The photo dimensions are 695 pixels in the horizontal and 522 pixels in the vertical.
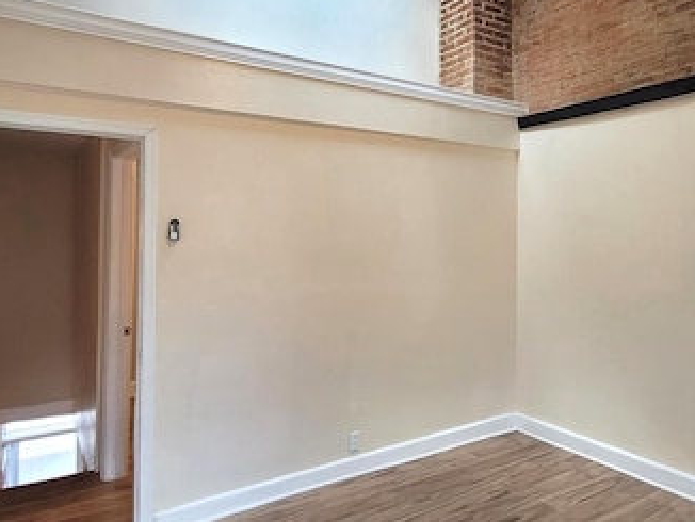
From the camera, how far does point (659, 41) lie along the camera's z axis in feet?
11.4

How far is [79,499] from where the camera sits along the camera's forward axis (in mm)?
3789

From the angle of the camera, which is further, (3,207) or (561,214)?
(3,207)

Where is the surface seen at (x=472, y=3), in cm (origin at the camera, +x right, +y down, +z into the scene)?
(105, -216, 444)

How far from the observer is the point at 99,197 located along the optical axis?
4512 mm

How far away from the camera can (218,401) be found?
3408 millimetres

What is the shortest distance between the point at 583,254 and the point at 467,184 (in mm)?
1012

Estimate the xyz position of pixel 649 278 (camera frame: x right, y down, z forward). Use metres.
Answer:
(2.02, 0.11, 3.58)

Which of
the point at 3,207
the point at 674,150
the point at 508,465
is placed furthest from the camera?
the point at 3,207

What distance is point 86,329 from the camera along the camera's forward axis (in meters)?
5.66

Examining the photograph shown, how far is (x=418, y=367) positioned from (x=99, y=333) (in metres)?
2.30

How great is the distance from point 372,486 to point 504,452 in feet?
3.58

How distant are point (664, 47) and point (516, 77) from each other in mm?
1319

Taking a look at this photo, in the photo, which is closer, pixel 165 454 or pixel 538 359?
pixel 165 454

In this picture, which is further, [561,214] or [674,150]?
[561,214]

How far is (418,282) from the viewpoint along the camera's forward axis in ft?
13.4

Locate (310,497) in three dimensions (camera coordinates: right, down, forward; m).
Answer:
(-0.20, 1.43, 3.63)

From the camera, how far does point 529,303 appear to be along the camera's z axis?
4472 mm

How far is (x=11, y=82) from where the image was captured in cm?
279

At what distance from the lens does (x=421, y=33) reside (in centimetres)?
457

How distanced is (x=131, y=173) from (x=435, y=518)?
296cm

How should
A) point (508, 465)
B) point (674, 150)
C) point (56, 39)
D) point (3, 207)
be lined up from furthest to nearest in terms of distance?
1. point (3, 207)
2. point (508, 465)
3. point (674, 150)
4. point (56, 39)

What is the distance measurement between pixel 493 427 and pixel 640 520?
55.9 inches
